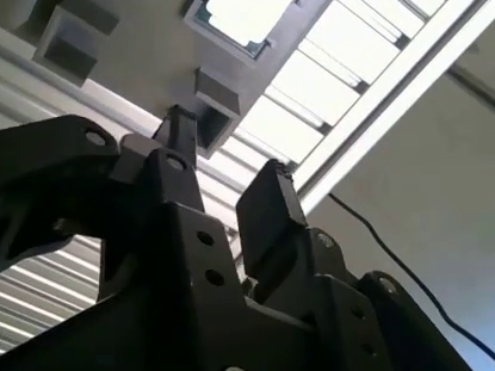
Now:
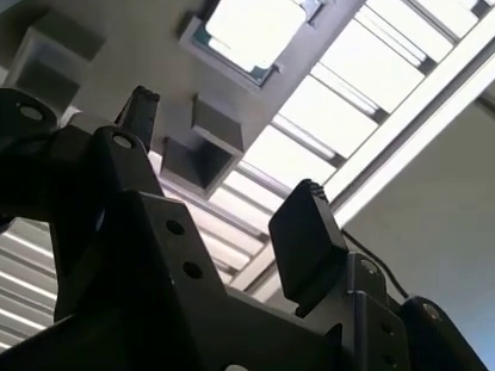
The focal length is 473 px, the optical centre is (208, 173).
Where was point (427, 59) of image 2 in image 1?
[402, 35]
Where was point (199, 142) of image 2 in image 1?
[202, 108]
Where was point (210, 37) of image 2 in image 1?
[210, 15]
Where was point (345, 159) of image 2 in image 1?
[331, 127]
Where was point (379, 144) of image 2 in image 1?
[361, 114]
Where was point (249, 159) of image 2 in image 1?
[245, 126]
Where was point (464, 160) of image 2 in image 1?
[461, 148]
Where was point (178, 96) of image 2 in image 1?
[182, 69]
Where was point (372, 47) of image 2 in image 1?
[353, 24]
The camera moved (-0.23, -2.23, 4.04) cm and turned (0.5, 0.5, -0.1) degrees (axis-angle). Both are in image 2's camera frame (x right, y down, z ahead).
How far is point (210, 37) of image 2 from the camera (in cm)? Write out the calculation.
Same point in image 1: (210, 15)
Lens distortion: small
Corrected for the turn = (210, 15) rotated by (-0.5, -0.5, 0.1) degrees = (206, 20)
Parallax in y = 20 - 37 = -17 px
Pixels from centre = 20 - 173 = -153 px
Depth = (focal length * move down - pixels from centre * move ahead) / parallax = (473 * (-2.23) - (-153) * 4.04) / (-17) = (-1054.79 - (-618.12)) / (-17) = -436.67 / (-17) = 25.7 cm
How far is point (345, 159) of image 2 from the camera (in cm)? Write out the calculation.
Same point in image 1: (331, 127)
Lens distortion: small
Corrected for the turn = (331, 127) rotated by (-0.5, -0.5, 0.1) degrees = (327, 131)
Parallax in y = 131 - 159 = -28 px
Pixels from centre = 131 - 173 = -42 px
Depth = (focal length * move down - pixels from centre * move ahead) / parallax = (473 * (-2.23) - (-42) * 4.04) / (-28) = (-1054.79 - (-169.68)) / (-28) = -885.11 / (-28) = 31.6 cm
